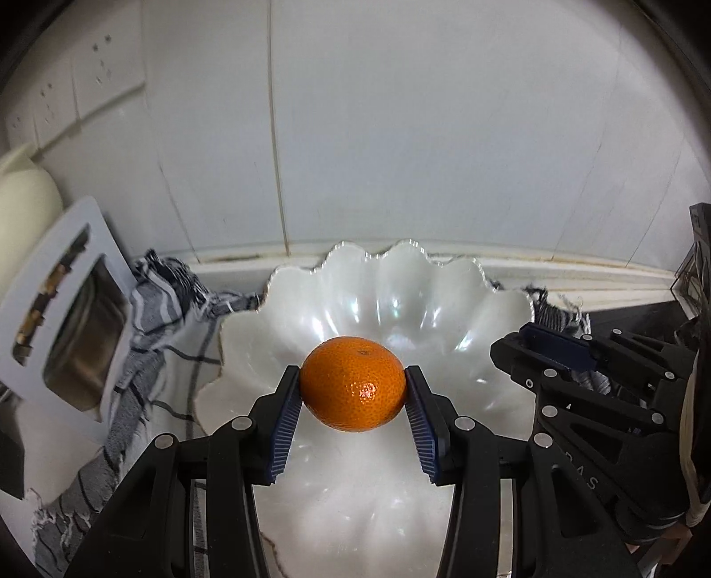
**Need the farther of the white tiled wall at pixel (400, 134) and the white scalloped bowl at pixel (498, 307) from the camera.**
The white scalloped bowl.

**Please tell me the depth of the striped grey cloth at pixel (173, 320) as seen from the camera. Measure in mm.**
231 millimetres.

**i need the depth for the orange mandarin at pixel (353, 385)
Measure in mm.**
97 millimetres.

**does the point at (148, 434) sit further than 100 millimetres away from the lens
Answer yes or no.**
Yes.

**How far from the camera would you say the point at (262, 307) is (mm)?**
205 millimetres.

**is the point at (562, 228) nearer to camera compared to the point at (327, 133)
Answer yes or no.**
No.

